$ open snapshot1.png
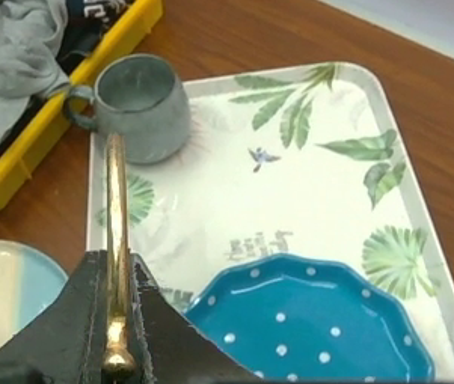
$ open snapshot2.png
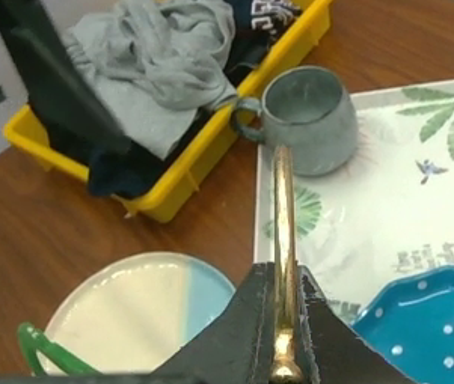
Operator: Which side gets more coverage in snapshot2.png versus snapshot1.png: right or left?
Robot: Left
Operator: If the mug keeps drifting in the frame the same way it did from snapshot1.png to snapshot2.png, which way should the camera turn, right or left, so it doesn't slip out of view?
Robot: Right
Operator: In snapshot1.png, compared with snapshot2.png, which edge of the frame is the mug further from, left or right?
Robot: Right
